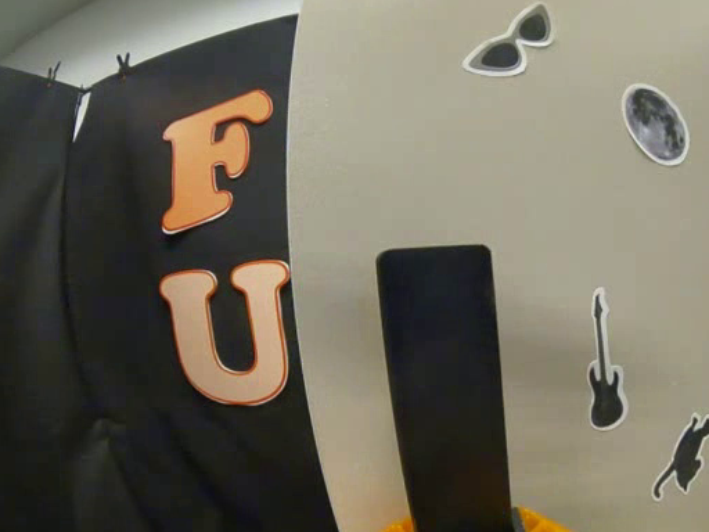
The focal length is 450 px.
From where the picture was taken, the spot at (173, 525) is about 795 mm away.
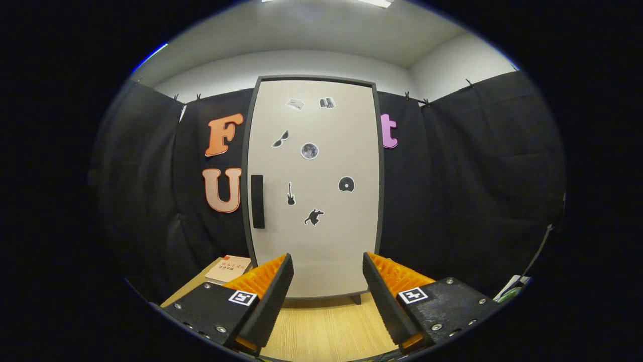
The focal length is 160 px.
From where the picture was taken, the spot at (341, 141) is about 391 mm away.
